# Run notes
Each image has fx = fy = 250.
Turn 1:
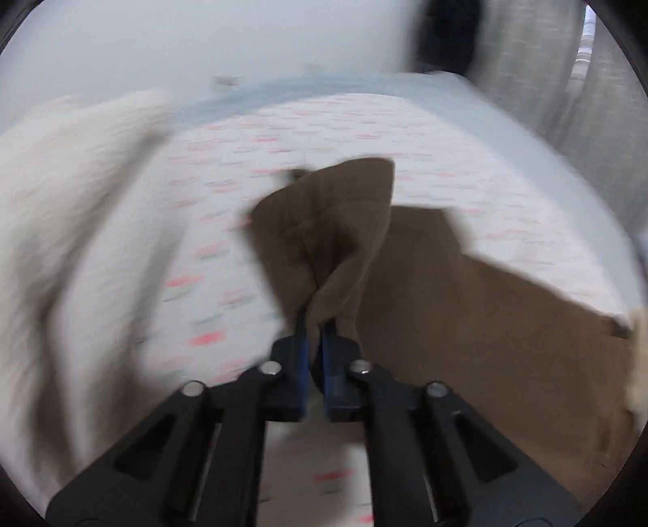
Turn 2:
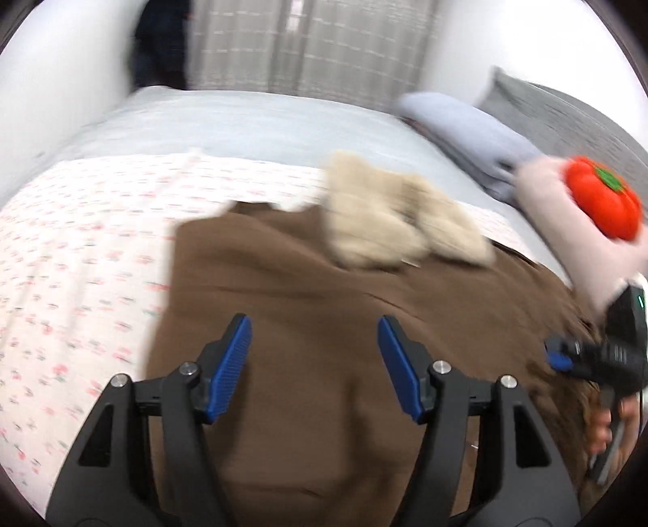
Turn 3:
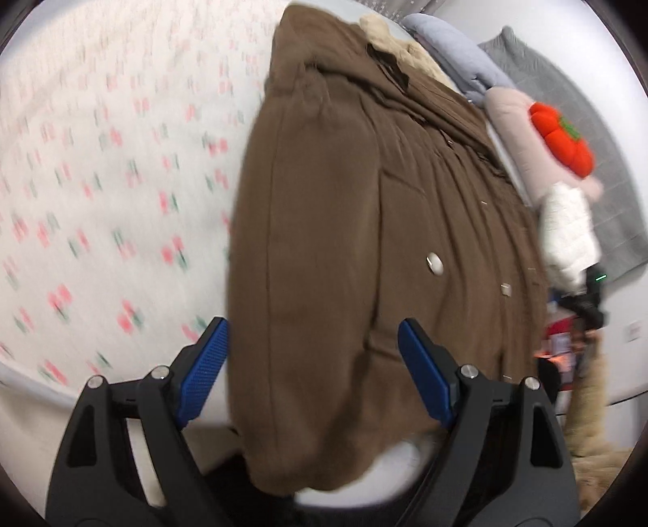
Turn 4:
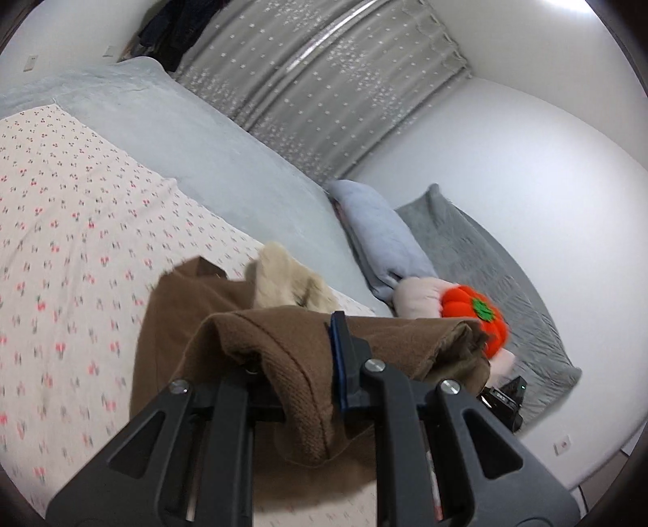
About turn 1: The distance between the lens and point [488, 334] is 125 mm.
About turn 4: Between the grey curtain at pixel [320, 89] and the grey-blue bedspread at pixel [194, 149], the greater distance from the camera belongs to the grey curtain.
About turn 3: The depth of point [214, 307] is 115 mm.
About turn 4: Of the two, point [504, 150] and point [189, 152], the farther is point [504, 150].
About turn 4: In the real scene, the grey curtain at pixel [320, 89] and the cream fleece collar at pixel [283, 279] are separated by 2016 mm, point to point.
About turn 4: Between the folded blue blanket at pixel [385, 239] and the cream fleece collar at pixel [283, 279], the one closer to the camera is the cream fleece collar.
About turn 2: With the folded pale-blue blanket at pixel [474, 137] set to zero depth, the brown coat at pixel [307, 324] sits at -422 mm.
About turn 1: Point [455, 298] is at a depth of 135 mm.
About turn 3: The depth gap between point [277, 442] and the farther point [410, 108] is 163 mm.
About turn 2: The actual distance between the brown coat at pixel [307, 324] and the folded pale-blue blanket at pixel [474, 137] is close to 819 mm.
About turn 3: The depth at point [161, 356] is 94 mm.
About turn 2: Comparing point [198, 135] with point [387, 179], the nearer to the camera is point [387, 179].
